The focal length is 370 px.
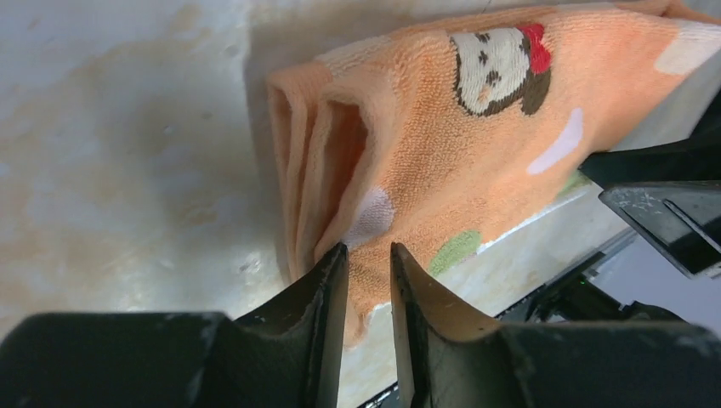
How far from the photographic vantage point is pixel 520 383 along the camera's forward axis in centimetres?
3.6

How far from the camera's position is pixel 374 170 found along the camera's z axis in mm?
110

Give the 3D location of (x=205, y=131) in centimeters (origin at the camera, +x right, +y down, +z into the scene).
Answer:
(-4.2, -1.9, 9.5)

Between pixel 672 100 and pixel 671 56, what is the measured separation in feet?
0.680

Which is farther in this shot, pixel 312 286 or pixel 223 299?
pixel 223 299

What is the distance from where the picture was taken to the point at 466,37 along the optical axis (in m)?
0.107

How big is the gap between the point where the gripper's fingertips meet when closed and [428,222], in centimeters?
3.3

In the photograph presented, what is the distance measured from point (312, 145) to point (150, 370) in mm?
77

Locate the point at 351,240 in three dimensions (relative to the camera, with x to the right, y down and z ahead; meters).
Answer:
(-0.005, 0.014, 0.135)

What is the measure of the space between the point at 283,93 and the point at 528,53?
87 mm

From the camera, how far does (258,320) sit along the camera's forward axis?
0.239ft

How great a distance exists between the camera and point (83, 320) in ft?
0.109

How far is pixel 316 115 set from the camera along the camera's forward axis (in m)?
0.097

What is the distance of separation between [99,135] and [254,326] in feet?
0.183

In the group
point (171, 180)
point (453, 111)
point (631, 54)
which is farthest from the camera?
point (631, 54)

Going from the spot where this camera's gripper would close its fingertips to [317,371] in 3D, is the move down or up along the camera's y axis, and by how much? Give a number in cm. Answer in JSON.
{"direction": "down", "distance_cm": 1.7}

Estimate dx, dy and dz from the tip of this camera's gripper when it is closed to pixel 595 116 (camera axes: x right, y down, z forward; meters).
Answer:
(0.132, -0.069, 0.060)

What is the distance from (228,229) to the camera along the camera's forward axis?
0.116 metres

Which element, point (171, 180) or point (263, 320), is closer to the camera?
point (263, 320)

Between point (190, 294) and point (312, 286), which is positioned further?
point (190, 294)

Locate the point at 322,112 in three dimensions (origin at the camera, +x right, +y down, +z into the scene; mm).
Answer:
(-11, -24, 95)

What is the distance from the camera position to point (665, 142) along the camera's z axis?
0.417 m

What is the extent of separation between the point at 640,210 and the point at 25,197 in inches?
11.59

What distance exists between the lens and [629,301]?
0.738m

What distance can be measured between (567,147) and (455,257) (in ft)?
0.304

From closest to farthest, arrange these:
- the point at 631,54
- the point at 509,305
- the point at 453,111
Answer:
the point at 453,111 → the point at 631,54 → the point at 509,305

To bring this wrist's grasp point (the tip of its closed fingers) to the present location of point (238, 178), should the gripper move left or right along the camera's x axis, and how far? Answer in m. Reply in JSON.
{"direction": "left", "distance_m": 0.038}
